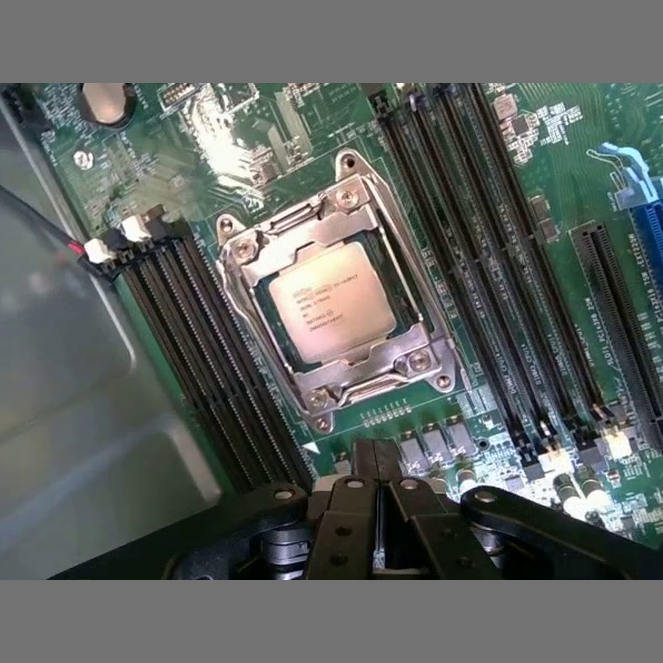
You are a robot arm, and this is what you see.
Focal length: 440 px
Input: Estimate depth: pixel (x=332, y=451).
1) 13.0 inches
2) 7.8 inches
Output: 2
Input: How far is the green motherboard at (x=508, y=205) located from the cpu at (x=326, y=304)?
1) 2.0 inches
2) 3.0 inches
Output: 2
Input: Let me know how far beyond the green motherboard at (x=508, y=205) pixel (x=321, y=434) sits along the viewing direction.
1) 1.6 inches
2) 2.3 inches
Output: 1
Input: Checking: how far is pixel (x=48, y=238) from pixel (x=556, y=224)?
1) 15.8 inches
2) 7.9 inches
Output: 2
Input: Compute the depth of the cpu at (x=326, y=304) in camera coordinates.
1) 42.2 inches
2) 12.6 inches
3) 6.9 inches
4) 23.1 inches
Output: 3
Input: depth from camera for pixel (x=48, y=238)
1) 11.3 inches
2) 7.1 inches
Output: 2
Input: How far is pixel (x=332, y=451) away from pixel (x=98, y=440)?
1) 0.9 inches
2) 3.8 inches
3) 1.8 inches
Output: 2
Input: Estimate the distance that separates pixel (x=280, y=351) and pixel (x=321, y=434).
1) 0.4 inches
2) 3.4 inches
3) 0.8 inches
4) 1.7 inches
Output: 4
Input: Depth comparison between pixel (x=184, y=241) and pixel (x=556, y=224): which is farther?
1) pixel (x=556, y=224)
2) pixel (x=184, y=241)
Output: 2
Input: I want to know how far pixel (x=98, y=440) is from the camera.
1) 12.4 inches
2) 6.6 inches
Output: 2
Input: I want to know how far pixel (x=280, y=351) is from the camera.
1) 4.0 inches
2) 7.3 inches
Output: 2
